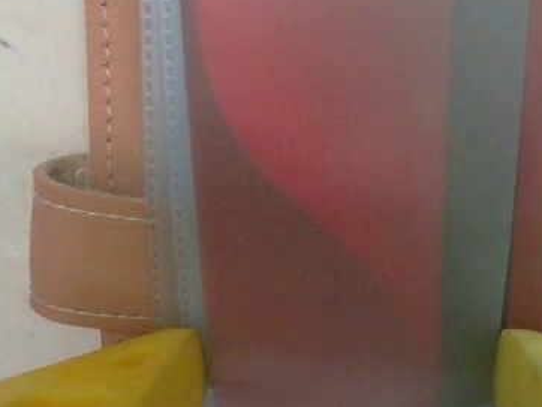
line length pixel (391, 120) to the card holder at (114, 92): 45 millimeters
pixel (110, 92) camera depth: 97 millimeters
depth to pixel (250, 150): 86 millimeters
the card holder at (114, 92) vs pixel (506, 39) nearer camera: pixel (506, 39)
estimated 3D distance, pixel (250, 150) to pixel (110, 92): 28 millimeters
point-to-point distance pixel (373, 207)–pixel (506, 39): 31 millimeters
